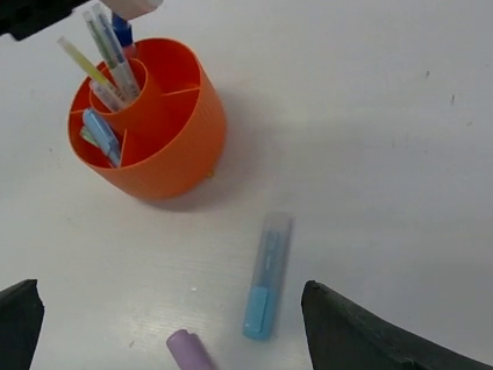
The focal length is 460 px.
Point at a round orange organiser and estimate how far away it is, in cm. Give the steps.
Position in the image: (184, 107)
Edge pixels: (92, 168), (209, 83)
Span in the image = √((209 - 92)² + (168 - 83)²) = 145 px
Physical span ≈ 14.2 cm
Distance from the camera = focal length · physical span / span in the image = 460 · 14.2 / 145 = 45.0 cm
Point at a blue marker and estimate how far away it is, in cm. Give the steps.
Position in the image: (264, 296)
Edge pixels: (255, 338), (280, 213)
Span in the image = √((280 - 255)² + (338 - 213)²) = 127 px
Physical span ≈ 12.1 cm
Distance from the camera = focal length · physical span / span in the image = 460 · 12.1 / 127 = 43.8 cm
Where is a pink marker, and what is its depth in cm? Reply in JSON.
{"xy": [190, 354], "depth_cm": 41.7}
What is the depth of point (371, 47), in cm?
46.2
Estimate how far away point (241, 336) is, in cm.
41.3
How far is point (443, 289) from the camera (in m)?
0.360
